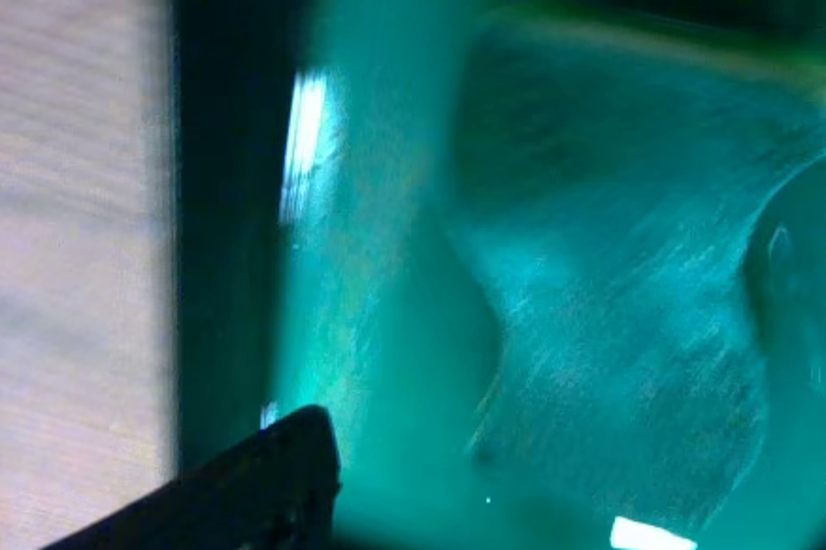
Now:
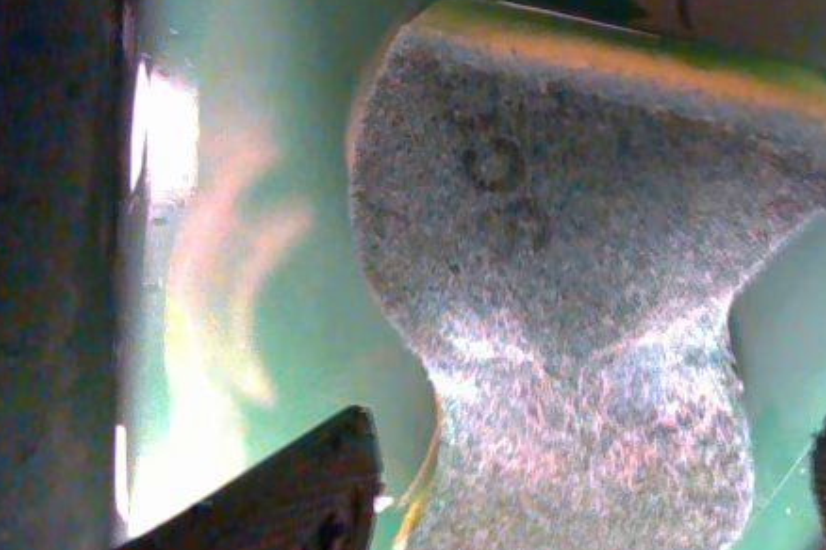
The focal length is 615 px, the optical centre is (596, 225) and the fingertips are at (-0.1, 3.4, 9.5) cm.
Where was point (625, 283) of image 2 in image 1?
[641, 219]
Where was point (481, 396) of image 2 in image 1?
[527, 319]
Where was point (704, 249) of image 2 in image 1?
[710, 192]
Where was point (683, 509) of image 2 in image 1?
[700, 433]
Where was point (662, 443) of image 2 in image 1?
[680, 371]
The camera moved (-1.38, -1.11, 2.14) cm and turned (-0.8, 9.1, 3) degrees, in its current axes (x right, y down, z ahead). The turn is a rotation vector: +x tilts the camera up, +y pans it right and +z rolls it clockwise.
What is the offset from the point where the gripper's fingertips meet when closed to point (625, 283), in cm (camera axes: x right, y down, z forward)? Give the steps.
In image 1: (641, 219)
Lens distortion: small
With the camera's turn undone = (641, 219) rotated by (0.8, -9.1, -3) degrees = (543, 211)
Disparity in x = 543 - 625 = -82 px
Pixels from centre = 543 - 596 = -53 px
Depth = (focal length × move right - pixels from centre × move ahead) / disparity = (615 × (-1.38) - (-53) × 2.14) / (-82) = (-848.7 - (-113.42)) / (-82) = -735.28 / (-82) = 9.0 cm
Right of the camera = (x - centre x) × depth / focal length = (625 - 596) × 9.0 / 615 = 0.4 cm
Down from the camera = (y - centre y) × depth / focal length = (283 - 225) × 9.0 / 615 = 0.8 cm
From the fingertips = (right, down, depth) - fingertips = (0.4, 0.8, 9.0) - (-0.1, 3.4, 9.5) = (0.5, -2.6, -0.5) cm
Between the fingers? no
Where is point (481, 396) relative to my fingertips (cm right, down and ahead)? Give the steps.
In image 1: (527, 319)
Lens distortion: small
With the camera's turn undone = (527, 319) rotated by (0.8, -9.1, -3) degrees = (431, 319)
Disparity in y = 319 - 396 = -77 px
Pixels from centre = 319 - 225 = 94 px
Depth = (focal length × move down - pixels from centre × move ahead) / disparity = (615 × (-1.11) - 94 × 2.14) / (-77) = (-682.65 - 201.16) / (-77) = -883.81 / (-77) = 11.5 cm
Right of the camera = (x - centre x) × depth / focal length = (481 - 596) × 11.5 / 615 = -2.2 cm
Down from the camera = (y - centre y) × depth / focal length = (396 - 225) × 11.5 / 615 = 3.2 cm
From the fingertips = (right, down, depth) - fingertips = (-2.2, 3.2, 11.5) - (-0.1, 3.4, 9.5) = (-2.1, -0.2, 2.0) cm
Between the fingers? no
